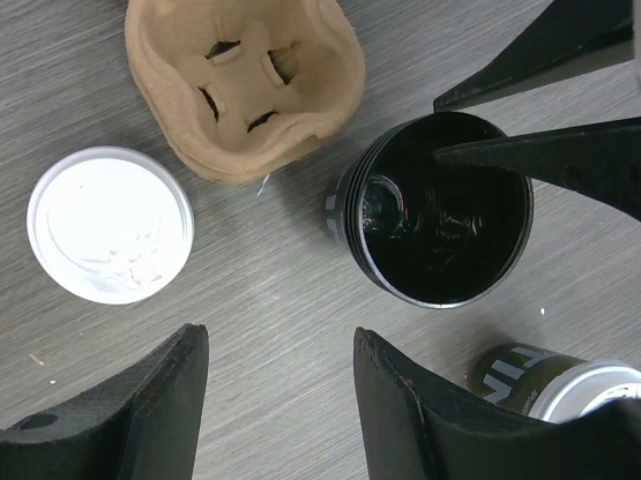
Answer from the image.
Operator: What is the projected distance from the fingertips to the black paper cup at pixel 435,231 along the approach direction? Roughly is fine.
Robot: About 10 centimeters, forward only.
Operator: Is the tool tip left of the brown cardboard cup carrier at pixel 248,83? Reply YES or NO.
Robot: NO
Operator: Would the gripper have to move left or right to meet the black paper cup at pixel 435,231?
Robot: Hmm, right.
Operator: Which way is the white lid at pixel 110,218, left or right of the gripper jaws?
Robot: Left, judging by the image.
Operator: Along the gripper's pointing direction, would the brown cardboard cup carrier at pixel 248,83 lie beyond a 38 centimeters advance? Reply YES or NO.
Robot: NO
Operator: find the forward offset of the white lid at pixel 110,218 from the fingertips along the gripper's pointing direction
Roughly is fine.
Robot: 11 centimeters from the fingertips.
